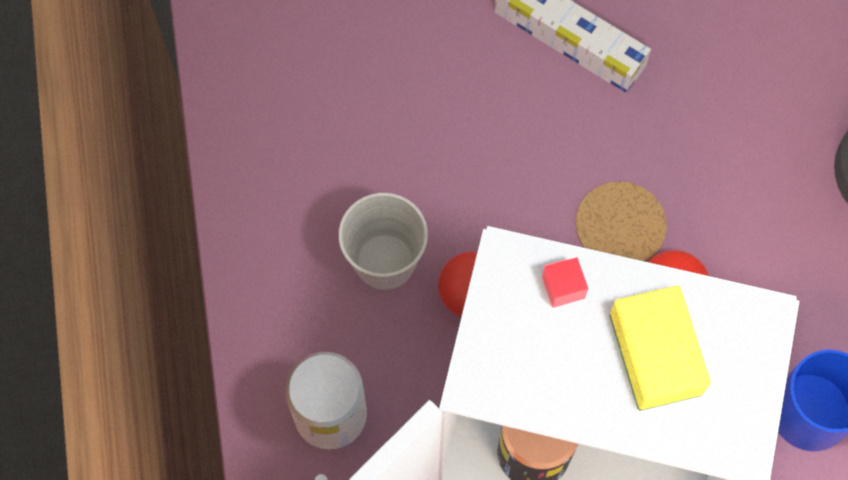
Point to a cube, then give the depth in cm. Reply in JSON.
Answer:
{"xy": [565, 282], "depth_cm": 121.1}

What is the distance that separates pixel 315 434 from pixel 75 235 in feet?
1.033

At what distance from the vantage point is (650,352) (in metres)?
1.179

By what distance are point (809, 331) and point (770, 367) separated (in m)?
0.349

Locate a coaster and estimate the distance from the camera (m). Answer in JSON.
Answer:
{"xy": [621, 221], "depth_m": 1.582}

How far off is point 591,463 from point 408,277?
0.268 metres

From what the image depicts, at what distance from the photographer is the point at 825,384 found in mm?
1522

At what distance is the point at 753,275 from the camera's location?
156.6 centimetres

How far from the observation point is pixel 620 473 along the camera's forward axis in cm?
148.9

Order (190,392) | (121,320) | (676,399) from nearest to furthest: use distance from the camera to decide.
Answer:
(676,399) < (121,320) < (190,392)

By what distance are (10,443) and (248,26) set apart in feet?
3.194

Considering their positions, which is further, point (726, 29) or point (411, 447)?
point (726, 29)

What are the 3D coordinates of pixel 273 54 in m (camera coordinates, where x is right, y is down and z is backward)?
(-0.168, -0.207, -1.654)

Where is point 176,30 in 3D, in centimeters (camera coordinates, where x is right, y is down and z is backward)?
(-27.8, -23.5, -166.4)

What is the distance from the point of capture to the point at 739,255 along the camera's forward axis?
157.4 centimetres

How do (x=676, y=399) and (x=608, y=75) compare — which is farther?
(x=608, y=75)

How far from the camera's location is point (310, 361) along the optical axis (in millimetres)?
1420

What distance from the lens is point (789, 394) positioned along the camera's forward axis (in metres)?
1.437

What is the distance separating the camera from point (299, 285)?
156.2 cm
